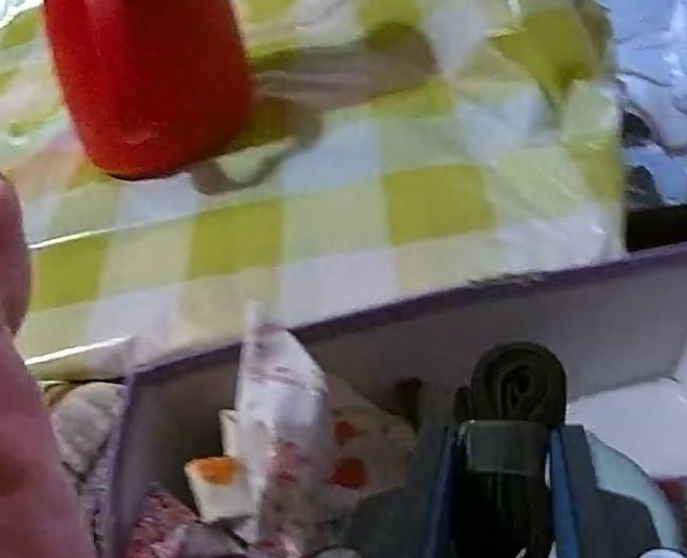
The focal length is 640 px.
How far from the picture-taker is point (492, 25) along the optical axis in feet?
1.305

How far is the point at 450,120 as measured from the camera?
392 millimetres

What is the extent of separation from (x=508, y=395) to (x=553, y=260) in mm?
196

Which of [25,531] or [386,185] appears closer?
[25,531]

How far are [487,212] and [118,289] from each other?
0.208 metres

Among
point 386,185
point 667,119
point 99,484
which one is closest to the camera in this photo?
point 99,484

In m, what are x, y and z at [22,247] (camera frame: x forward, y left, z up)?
(0.165, 0.091, 0.008)

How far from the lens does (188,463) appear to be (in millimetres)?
301

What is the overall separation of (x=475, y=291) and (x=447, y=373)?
0.184 feet

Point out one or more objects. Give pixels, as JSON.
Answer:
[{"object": "upright black band", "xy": [512, 451]}]

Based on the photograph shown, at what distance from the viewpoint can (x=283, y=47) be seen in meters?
0.518

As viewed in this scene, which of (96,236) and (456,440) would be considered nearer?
(456,440)

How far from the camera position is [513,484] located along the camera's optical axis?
0.107 meters

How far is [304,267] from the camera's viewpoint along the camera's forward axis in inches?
13.03

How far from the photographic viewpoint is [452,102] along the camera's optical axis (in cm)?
40.4

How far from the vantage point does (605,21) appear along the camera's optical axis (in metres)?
0.415

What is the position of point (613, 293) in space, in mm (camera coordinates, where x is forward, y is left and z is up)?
(293, -130, -7)

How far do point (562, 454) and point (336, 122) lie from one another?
342mm
